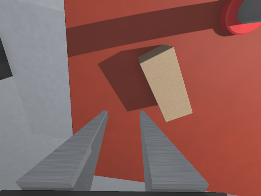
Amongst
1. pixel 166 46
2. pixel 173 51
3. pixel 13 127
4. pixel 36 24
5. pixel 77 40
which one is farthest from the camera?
pixel 13 127

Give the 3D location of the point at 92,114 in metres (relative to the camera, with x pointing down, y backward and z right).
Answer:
(0.060, -0.385, -0.135)

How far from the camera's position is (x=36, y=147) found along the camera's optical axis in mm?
1579

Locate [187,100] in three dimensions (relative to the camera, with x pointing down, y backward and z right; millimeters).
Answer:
(5, -250, 131)

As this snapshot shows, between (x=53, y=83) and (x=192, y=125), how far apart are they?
1.231 metres

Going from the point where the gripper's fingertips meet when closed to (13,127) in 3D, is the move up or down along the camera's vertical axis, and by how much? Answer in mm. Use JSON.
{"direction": "down", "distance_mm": 354}

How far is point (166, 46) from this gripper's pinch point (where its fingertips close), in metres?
0.173

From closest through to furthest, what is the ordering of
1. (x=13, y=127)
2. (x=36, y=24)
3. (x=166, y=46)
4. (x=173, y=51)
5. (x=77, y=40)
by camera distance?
1. (x=173, y=51)
2. (x=166, y=46)
3. (x=77, y=40)
4. (x=36, y=24)
5. (x=13, y=127)

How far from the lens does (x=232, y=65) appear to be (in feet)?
0.956

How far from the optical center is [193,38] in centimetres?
26.4

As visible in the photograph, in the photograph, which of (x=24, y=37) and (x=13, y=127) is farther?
(x=13, y=127)

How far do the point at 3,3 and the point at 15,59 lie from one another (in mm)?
405

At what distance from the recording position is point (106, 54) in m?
0.287

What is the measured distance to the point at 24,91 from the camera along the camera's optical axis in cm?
113.9

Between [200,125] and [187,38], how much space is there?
0.977ft

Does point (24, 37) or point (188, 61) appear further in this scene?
point (24, 37)

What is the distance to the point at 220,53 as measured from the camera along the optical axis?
10.93 inches

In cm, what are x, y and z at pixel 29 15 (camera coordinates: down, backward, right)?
(-62.1, -82.3, -76.3)

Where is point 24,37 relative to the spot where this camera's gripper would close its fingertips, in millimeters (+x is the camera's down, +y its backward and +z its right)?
(-517, -755, -860)

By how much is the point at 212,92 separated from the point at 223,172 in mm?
482

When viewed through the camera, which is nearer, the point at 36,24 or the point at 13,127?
the point at 36,24

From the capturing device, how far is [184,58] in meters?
0.287

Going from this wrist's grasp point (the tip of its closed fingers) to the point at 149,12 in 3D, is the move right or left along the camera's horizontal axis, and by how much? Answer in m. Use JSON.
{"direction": "right", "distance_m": 0.052}

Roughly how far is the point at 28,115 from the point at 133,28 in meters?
1.646

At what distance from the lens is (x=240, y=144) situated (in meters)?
0.437

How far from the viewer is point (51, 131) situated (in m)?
1.416

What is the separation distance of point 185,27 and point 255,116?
38.9 centimetres
